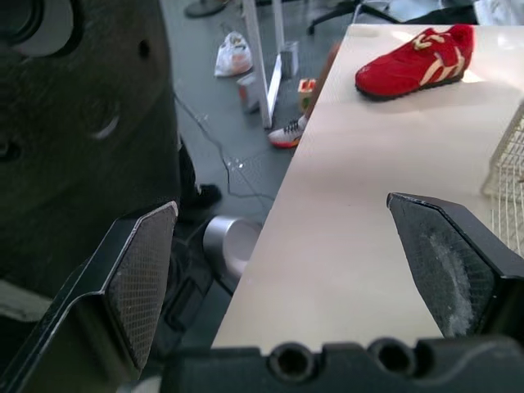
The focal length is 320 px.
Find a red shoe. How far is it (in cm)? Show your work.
Position in the image: (435, 59)
Edge pixels: (355, 78), (472, 47)
Size in the image = √((472 − 355)² + (78 − 47)²) = 121 px
Actual size ≈ 15.3 cm
Depth = focal length × actual size ÷ size in the image = 320 × 15.3 ÷ 121 = 40.5 cm
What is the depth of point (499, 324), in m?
0.06
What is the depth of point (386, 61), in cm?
43.8
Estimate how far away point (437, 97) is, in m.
0.43
